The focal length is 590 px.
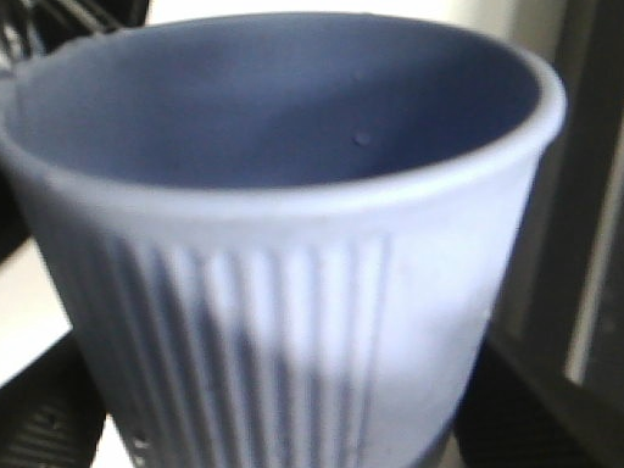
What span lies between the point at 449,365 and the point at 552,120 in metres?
0.035

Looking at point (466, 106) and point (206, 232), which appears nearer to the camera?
point (206, 232)

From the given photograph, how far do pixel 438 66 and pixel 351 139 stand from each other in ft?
0.074

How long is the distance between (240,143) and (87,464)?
2.49 inches

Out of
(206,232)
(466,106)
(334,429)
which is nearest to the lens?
(206,232)

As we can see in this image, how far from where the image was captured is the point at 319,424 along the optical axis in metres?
0.076

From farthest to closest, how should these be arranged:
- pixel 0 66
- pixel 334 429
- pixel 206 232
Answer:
pixel 0 66, pixel 334 429, pixel 206 232

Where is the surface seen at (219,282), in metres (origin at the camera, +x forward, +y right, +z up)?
(0.061, -0.009, -0.005)

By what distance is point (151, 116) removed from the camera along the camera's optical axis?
0.107 meters

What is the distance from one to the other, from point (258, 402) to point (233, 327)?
1.3 centimetres

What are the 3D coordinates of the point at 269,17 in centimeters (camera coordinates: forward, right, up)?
(11.0, -0.8, 4.0)

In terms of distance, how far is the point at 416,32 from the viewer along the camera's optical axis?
10.0 centimetres

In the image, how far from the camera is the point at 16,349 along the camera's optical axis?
39.2 centimetres

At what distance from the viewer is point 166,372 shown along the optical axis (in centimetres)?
7.2

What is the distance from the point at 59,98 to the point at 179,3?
1.006 ft

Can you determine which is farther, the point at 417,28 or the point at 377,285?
the point at 417,28

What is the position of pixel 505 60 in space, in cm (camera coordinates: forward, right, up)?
(8.8, 2.8, 2.6)

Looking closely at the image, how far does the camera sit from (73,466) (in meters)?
0.095

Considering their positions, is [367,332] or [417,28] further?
[417,28]

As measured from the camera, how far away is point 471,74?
0.312ft

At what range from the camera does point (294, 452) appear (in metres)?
0.079

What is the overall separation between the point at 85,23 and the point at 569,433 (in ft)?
0.410

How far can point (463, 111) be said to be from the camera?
0.323 ft
